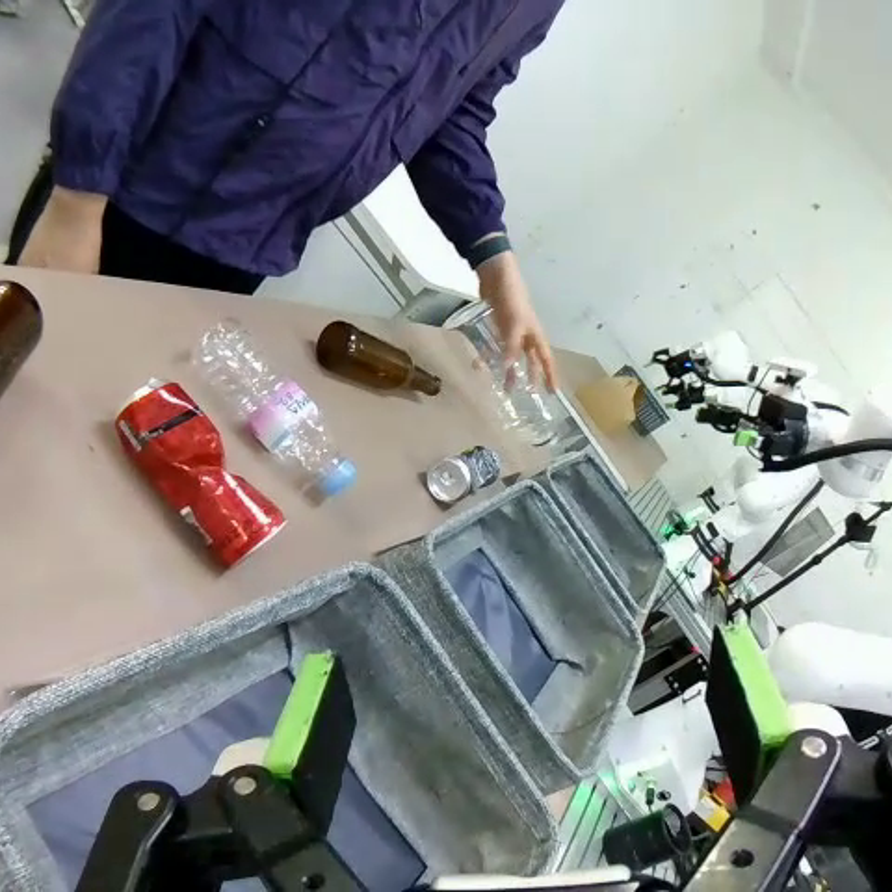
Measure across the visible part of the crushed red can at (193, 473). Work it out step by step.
Actual span ≈ 5.0 cm
Opposite edges: (163, 498), (222, 449)
Span in the image = √((222 − 163)² + (498 − 449)²) = 77 px
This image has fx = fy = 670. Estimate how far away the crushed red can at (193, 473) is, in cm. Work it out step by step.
Distance = focal length × actual span ÷ span in the image = 670 × 5.0 ÷ 77 = 43.5 cm
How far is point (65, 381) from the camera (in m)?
0.400
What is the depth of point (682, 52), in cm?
287.2
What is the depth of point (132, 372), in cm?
46.1
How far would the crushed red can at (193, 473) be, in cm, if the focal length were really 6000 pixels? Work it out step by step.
Distance = focal length × actual span ÷ span in the image = 6000 × 5.0 ÷ 77 = 389.6 cm
